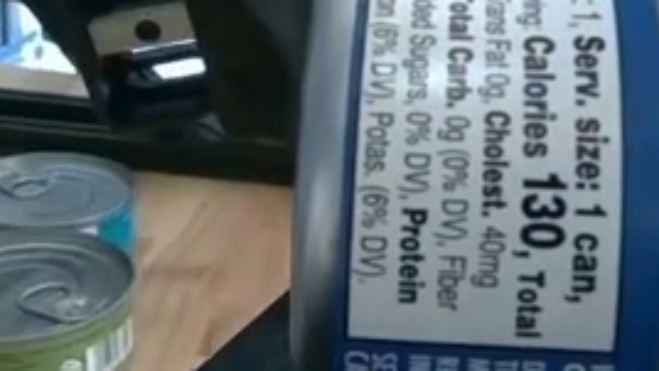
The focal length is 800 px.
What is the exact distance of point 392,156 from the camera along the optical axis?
0.228 ft

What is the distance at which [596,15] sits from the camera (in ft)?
0.235

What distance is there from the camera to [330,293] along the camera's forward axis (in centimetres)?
7.0

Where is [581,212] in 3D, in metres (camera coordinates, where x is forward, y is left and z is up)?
(0.067, -0.022, -0.002)

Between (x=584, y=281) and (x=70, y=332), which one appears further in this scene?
(x=70, y=332)

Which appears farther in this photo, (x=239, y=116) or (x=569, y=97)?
(x=239, y=116)

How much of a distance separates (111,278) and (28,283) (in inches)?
1.23

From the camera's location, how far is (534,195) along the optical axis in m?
0.067

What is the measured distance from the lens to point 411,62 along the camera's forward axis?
2.82 inches

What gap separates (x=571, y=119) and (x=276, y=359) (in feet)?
0.119

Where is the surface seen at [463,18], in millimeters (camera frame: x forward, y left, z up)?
(73, -12, 15)

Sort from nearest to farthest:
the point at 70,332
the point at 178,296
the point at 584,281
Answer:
the point at 584,281 → the point at 70,332 → the point at 178,296

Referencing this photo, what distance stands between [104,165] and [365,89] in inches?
14.84

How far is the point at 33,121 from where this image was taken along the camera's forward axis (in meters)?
0.521

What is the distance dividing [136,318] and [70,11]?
200mm

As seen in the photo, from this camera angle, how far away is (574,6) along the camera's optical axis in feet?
0.237

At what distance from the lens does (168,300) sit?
380 mm

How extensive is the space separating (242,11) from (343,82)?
0.110m

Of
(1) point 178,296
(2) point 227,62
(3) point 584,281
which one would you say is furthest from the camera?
(1) point 178,296

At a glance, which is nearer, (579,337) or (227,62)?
(579,337)

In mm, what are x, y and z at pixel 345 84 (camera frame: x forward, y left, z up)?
(72, -2, 9)

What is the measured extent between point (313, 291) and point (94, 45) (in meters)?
0.148

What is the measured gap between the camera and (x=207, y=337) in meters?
0.355
